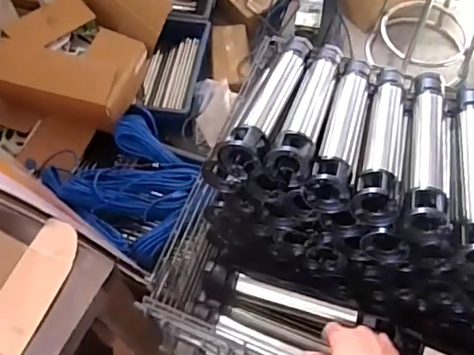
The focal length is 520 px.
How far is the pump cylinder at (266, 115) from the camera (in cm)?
95.3
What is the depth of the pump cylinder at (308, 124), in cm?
94.2
